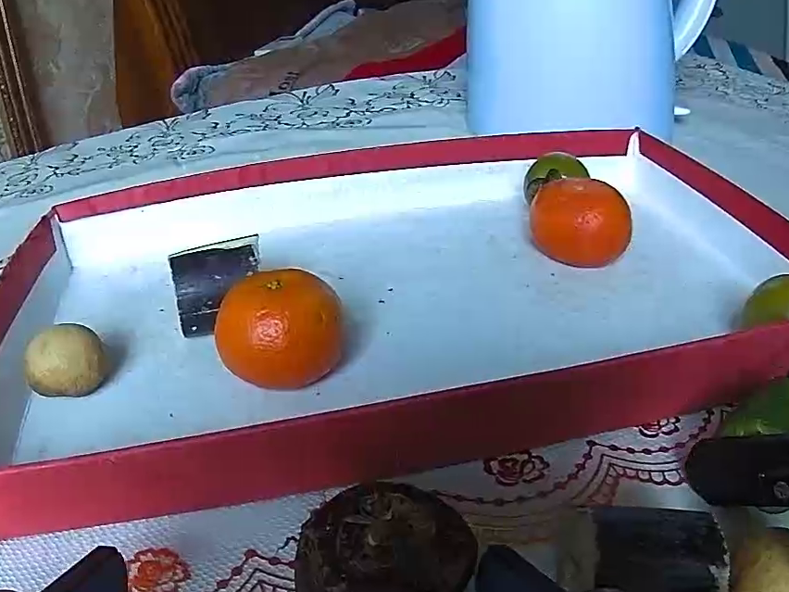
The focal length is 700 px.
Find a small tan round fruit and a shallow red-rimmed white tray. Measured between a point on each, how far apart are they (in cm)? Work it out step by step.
Small tan round fruit: pixel (66, 358), depth ≈ 22.7 cm
Shallow red-rimmed white tray: pixel (477, 349), depth ≈ 23.7 cm
Gap across the image ≈ 14.1 cm
Depth gap = 23.7 - 22.7 = 1.0 cm
Distance = sqrt(gap across the image^2 + depth gap^2) = sqrt(14.1^2 + 1.0^2) = 14.1 cm
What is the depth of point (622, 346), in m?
0.228
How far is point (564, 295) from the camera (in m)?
0.259
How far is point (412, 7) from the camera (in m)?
1.547
